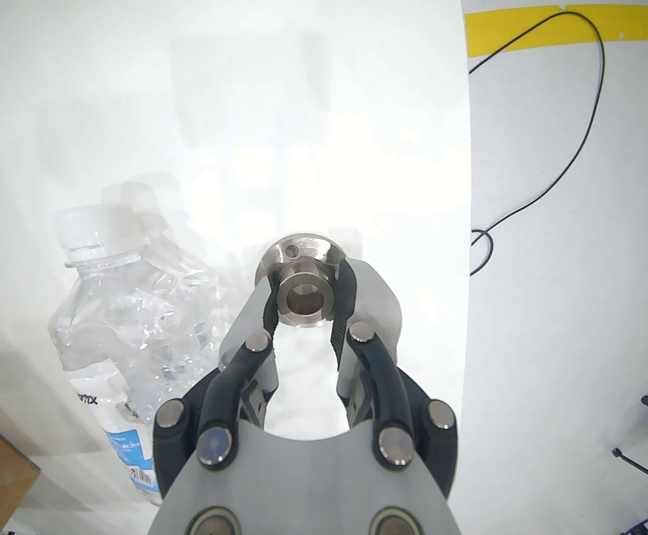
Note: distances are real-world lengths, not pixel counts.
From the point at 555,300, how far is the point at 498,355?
0.987ft

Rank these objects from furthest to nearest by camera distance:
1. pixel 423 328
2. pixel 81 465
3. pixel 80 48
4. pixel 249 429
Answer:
pixel 81 465 → pixel 423 328 → pixel 80 48 → pixel 249 429

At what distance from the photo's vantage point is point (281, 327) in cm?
15.8

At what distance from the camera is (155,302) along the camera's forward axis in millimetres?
106

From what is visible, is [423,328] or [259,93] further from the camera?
[423,328]

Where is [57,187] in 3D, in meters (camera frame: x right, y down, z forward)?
(-0.132, -0.043, 0.118)

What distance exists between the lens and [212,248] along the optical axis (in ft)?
0.436

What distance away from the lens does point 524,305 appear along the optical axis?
86.6 centimetres

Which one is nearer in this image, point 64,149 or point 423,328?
point 64,149

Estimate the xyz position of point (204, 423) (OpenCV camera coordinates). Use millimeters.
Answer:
(-28, 39, 62)

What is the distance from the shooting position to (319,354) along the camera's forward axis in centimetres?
16.8

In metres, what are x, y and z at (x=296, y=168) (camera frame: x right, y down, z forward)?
(-0.009, -0.049, 0.119)

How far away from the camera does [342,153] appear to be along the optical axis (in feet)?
0.383

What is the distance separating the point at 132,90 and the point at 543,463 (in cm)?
206.3

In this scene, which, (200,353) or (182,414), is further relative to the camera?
(200,353)

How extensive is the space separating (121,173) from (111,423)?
0.402 feet

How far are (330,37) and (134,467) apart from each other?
23.3cm

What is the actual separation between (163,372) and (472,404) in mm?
1315

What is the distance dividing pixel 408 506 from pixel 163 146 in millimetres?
156

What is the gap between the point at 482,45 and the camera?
1.892 ft

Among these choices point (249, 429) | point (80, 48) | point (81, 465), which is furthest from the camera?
point (81, 465)

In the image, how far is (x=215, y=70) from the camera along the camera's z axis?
0.332 feet

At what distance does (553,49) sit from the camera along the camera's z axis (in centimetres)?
57.3
